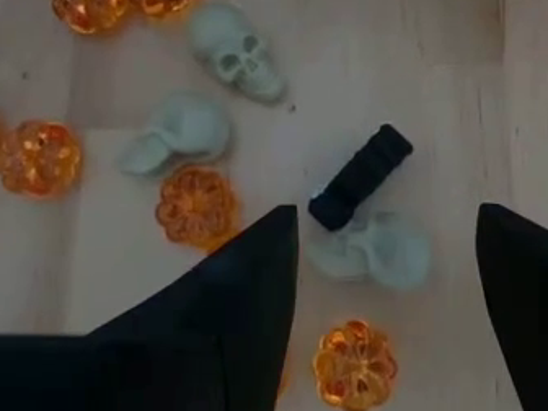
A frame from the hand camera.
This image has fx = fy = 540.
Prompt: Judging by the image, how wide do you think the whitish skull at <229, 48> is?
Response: 1.7 centimetres

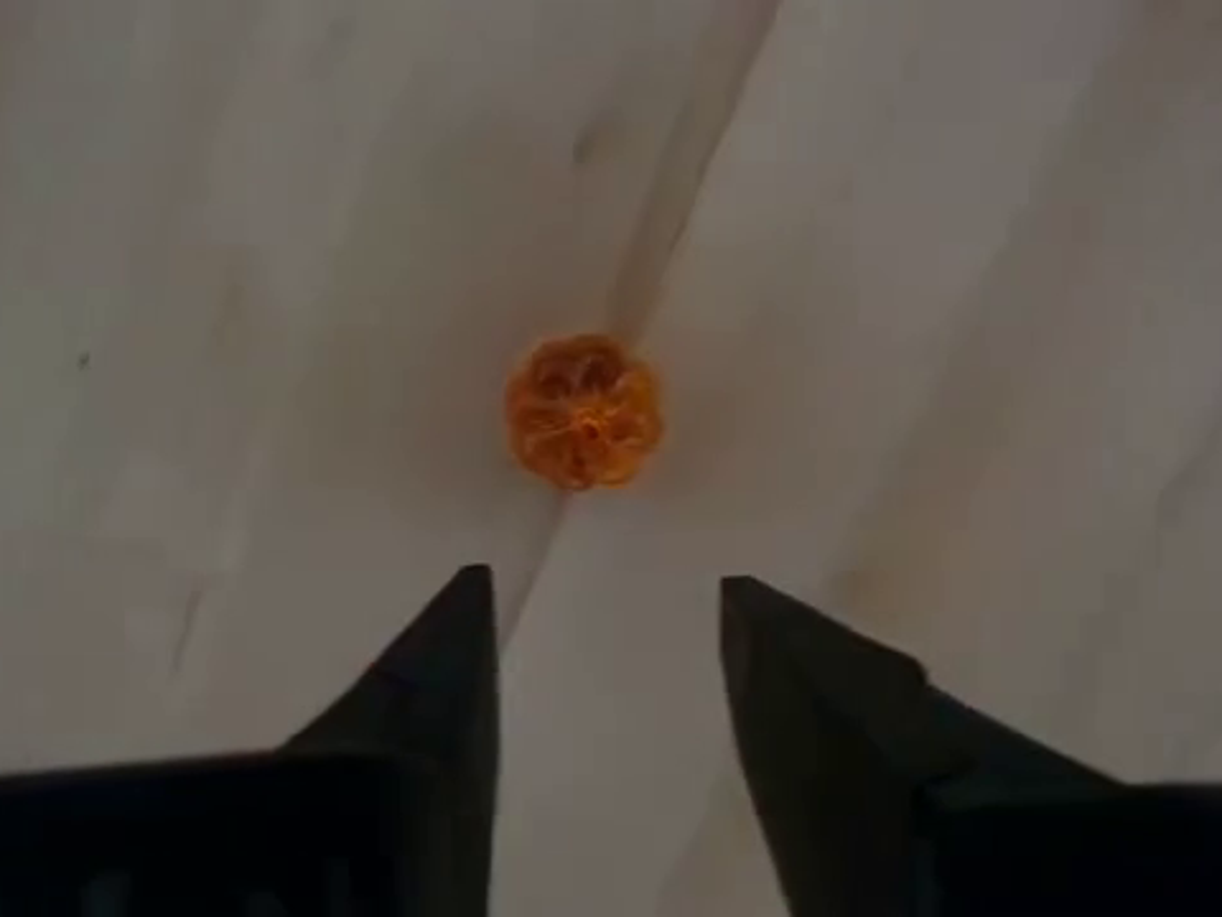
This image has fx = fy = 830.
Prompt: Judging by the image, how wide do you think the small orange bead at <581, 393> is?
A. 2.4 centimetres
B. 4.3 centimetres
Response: A

